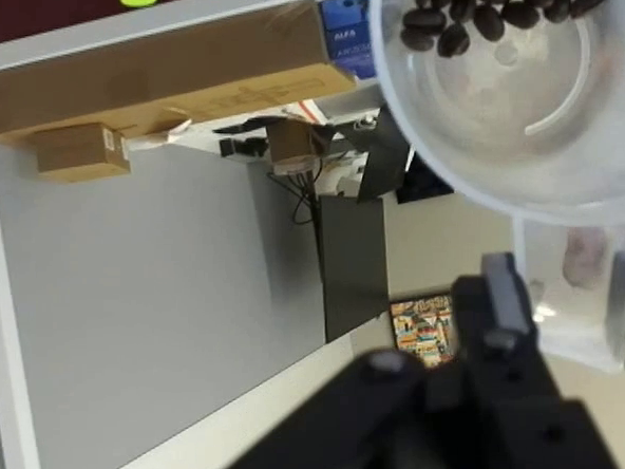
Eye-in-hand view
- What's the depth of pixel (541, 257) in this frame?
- Seen from the camera, pixel (541, 257) lies at a depth of 0.159 m.
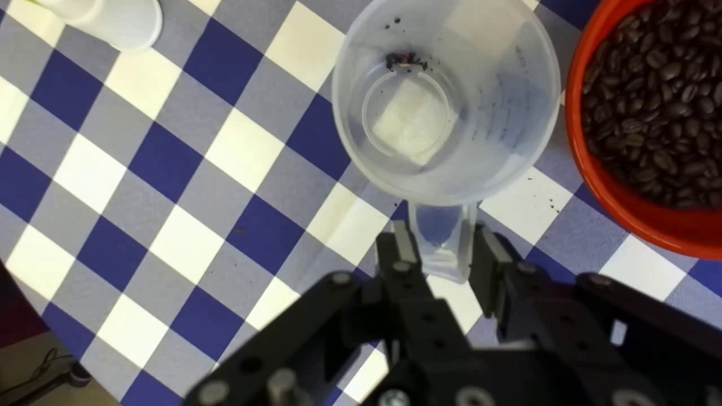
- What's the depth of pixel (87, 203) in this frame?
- Seen from the camera, pixel (87, 203) lies at a depth of 0.305 m.
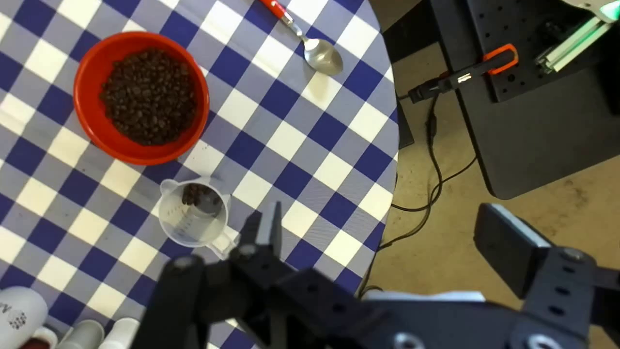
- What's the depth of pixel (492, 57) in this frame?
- Seen from the camera, pixel (492, 57) lies at a depth of 0.463 m.
